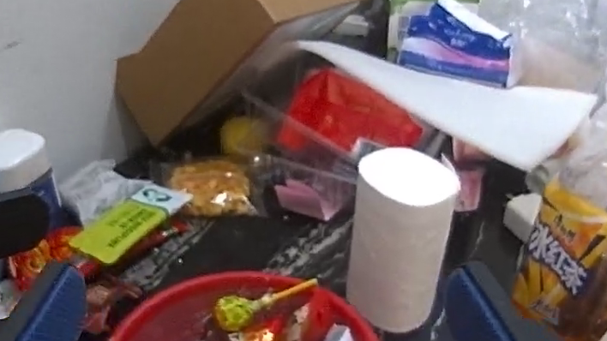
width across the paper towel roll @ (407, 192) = 7 centimetres
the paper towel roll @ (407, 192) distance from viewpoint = 35 centimetres
